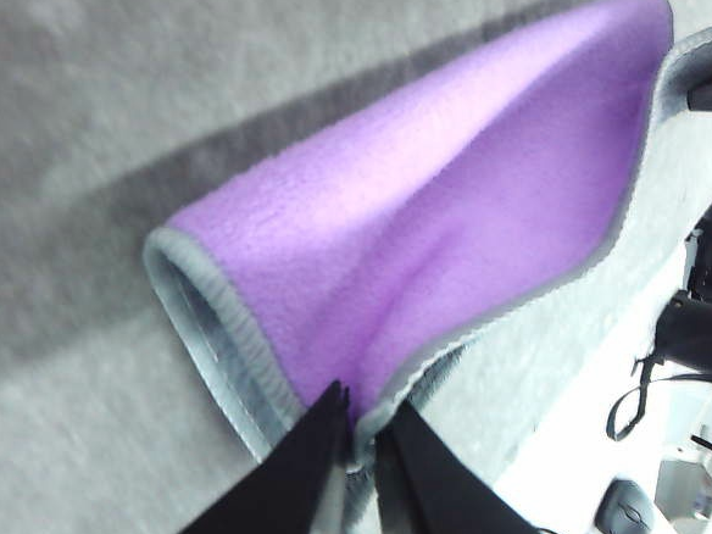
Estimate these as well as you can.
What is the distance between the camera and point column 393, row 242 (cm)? 16.2
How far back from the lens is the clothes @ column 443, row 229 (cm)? 17.0
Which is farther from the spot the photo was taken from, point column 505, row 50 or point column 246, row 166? point column 505, row 50
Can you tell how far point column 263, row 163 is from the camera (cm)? 14.1
